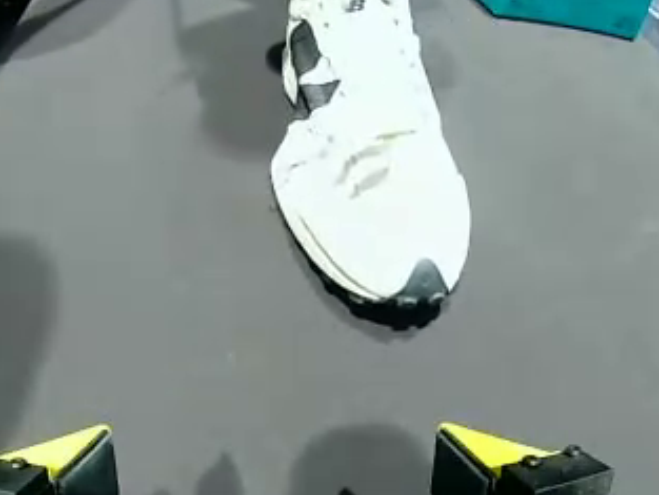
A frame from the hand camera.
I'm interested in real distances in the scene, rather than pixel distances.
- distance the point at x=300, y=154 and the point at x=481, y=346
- 0.156 m
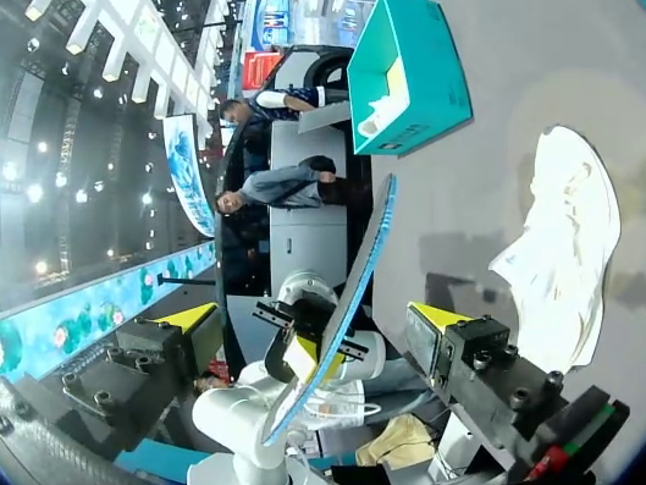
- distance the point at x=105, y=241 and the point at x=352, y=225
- 5.003 m
